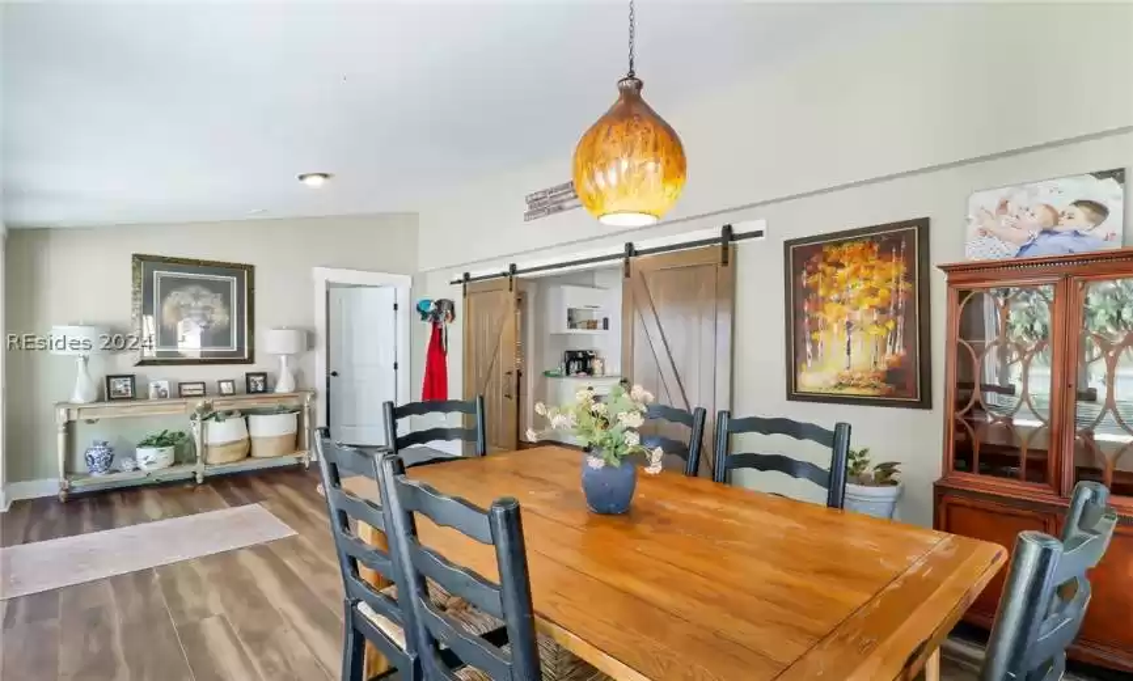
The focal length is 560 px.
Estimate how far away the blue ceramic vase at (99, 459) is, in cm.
457.4
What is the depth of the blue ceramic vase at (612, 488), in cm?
166.1
